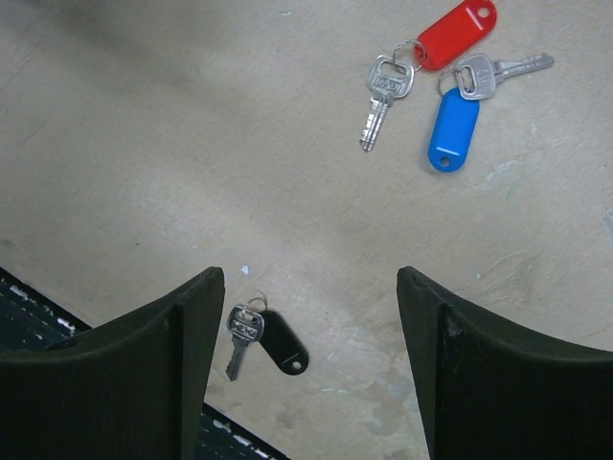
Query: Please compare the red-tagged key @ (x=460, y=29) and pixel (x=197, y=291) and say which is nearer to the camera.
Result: pixel (x=197, y=291)
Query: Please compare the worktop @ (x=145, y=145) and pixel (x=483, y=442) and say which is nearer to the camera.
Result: pixel (x=483, y=442)
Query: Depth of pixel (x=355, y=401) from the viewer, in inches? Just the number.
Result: 9.8
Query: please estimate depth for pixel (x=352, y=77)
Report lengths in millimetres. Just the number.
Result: 216
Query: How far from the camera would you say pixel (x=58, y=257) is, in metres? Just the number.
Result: 0.249
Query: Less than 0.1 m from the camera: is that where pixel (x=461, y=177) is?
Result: no
